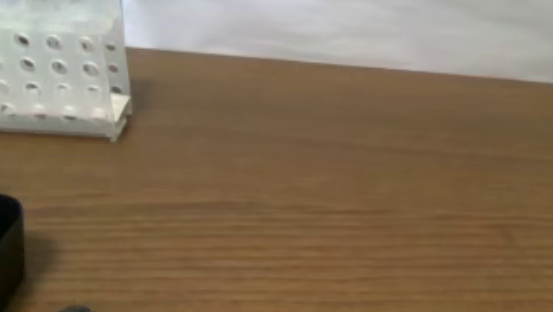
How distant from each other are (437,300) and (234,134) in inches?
9.14

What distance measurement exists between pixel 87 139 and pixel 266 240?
0.186 meters

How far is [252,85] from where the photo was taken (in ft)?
1.874

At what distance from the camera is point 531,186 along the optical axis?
43.1 centimetres

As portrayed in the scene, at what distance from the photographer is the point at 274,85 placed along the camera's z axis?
573 mm

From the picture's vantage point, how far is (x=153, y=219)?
395mm

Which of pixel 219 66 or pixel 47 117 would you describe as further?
pixel 219 66

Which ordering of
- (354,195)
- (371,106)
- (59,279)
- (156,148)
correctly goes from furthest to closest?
1. (371,106)
2. (156,148)
3. (354,195)
4. (59,279)

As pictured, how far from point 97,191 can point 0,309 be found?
11.7 centimetres

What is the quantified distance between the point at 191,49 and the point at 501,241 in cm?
40.1

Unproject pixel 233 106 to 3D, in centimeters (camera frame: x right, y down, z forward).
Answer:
(-3.7, -4.5, 53.2)

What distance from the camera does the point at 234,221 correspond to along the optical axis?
15.49 inches

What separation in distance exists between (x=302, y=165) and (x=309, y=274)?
0.123 m

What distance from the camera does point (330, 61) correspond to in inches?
24.73

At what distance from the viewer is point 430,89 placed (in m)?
0.578

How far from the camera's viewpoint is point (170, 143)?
1.568 feet

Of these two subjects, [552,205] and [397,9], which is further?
[397,9]

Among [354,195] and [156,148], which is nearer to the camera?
[354,195]

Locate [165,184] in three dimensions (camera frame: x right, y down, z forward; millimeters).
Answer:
(-77, 21, 429)

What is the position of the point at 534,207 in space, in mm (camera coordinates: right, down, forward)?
(198, 39, 409)

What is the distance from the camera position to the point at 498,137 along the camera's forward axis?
497mm

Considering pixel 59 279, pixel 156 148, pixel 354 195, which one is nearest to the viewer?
pixel 59 279

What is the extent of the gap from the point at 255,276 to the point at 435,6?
1.221ft
